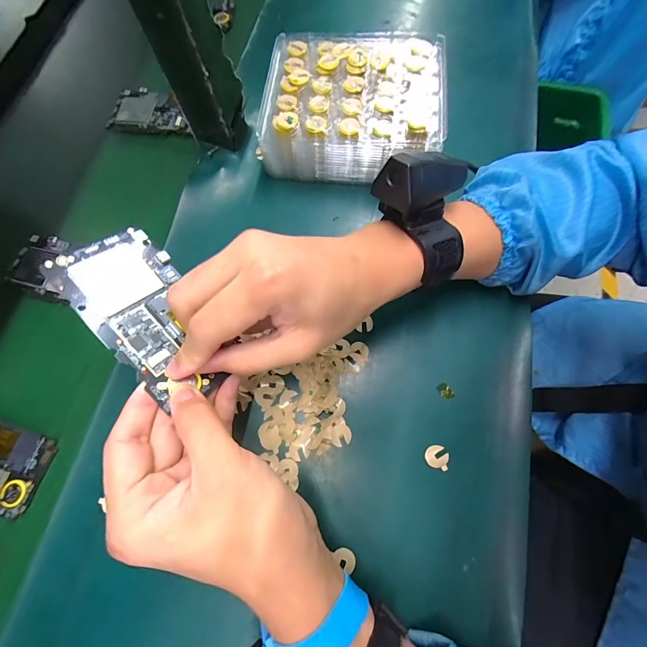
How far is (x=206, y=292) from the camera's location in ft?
0.61

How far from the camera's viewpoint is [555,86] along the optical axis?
572 millimetres

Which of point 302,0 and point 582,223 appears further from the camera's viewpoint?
point 302,0

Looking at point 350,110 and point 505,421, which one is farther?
point 350,110

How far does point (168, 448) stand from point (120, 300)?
0.323 ft

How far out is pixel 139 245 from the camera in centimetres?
23.6

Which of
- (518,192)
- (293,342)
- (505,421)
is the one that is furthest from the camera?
(505,421)

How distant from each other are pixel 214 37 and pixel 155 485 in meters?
0.34

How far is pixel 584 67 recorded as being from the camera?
1.781 feet

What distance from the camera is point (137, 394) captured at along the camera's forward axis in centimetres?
20.2

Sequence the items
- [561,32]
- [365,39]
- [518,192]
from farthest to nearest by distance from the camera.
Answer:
[561,32] > [365,39] > [518,192]

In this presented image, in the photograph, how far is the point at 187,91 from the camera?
0.983ft

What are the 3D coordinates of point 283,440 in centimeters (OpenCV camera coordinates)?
(-3.4, 9.7, 28.0)

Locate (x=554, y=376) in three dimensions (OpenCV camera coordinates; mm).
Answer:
(303, 70, 441)

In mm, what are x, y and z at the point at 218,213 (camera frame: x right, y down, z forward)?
(-107, -112, 343)

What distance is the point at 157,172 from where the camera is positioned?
388 millimetres

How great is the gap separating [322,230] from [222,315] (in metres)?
0.20

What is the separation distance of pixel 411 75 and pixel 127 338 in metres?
0.34

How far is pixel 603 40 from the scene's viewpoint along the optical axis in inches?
19.84

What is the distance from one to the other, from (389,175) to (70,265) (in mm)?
206

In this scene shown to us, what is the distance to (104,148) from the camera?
39.1 centimetres

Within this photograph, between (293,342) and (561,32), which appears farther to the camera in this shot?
(561,32)

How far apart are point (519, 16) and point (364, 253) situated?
495 mm
